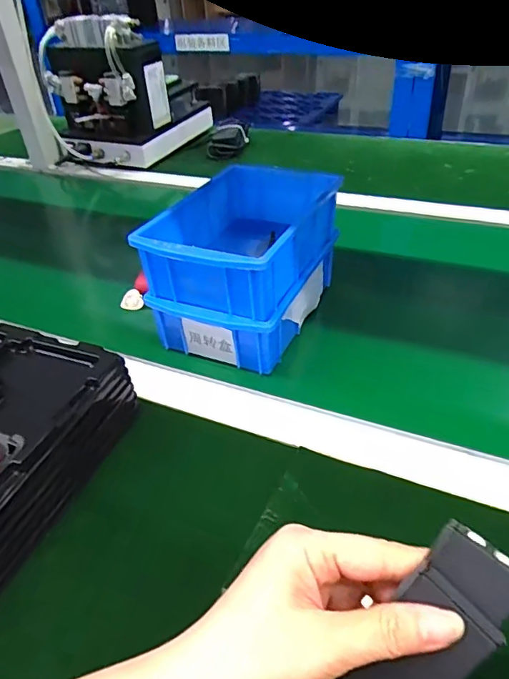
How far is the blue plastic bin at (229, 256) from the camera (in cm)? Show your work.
Opposite edges: (128, 236), (334, 234)
Physical size ~ 20.4 cm
Apparent size = sqrt((334 - 128)**2 + (236 - 234)**2) = 206 px
Focal length ~ 500 px
Distance from the camera = focal length * physical size / apparent size = 500 * 20.4 / 206 = 49.5 cm
